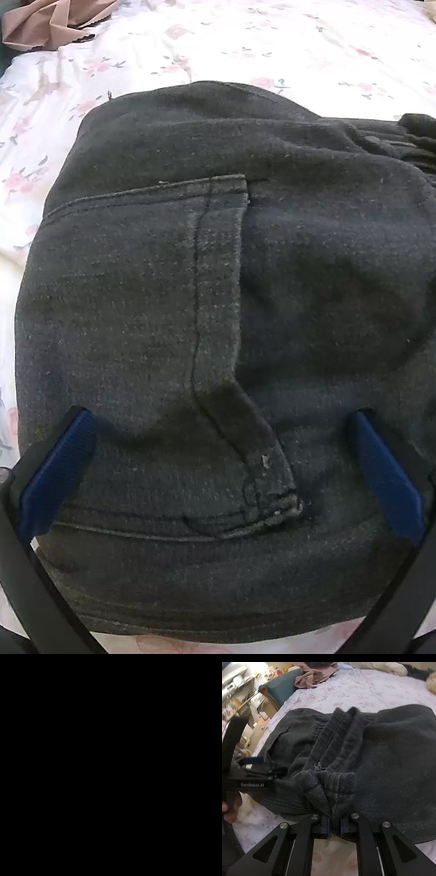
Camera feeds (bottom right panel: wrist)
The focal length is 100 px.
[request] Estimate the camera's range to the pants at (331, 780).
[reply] Maybe 96 millimetres.
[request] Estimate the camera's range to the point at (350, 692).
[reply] Maybe 333 millimetres.
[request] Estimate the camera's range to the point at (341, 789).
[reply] Maybe 92 millimetres.
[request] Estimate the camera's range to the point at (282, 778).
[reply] Maybe 174 millimetres.
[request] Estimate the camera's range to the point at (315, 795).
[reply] Maybe 96 millimetres.
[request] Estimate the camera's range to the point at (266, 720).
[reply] Maybe 2032 millimetres.
